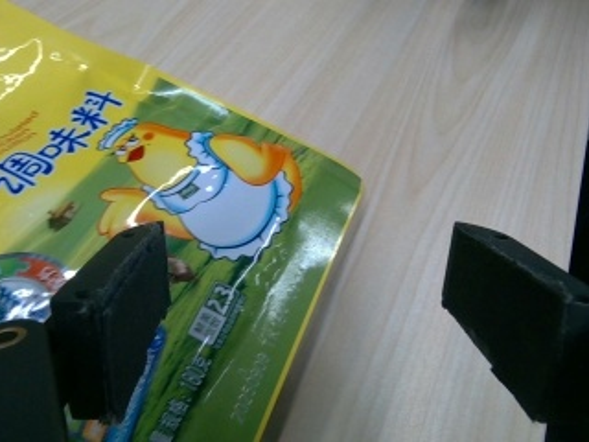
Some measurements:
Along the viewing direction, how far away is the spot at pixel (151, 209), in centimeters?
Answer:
13.3 centimeters
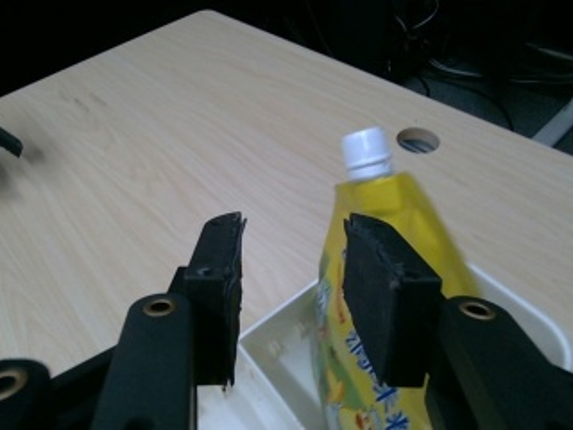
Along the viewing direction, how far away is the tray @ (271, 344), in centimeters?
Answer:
29.9 centimeters
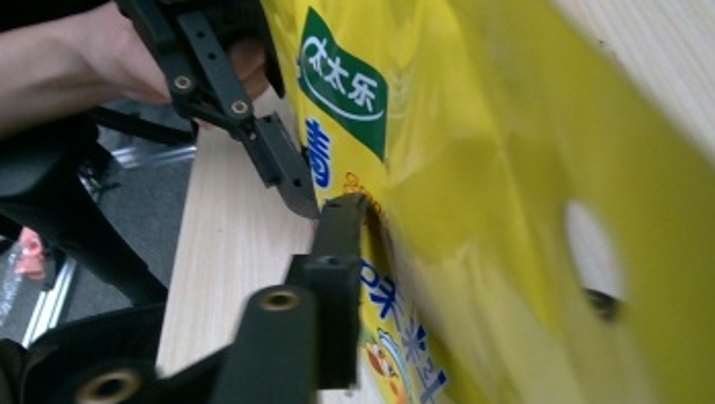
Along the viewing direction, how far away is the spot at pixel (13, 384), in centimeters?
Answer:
35.5 centimeters
